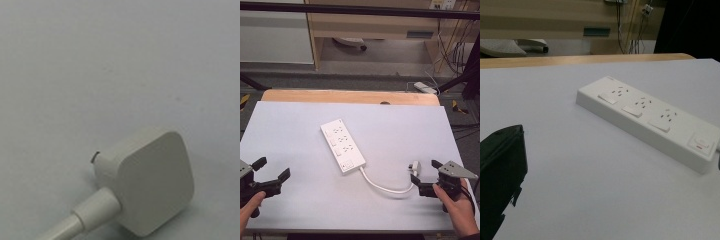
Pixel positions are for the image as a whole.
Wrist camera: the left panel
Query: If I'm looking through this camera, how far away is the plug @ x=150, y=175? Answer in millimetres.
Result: 144
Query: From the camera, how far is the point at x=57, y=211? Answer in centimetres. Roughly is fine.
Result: 16
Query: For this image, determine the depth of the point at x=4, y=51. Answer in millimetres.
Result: 241
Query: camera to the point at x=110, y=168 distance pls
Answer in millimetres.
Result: 137
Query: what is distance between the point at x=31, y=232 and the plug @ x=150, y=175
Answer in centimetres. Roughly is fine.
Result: 6
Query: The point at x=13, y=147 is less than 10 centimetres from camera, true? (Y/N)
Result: N.
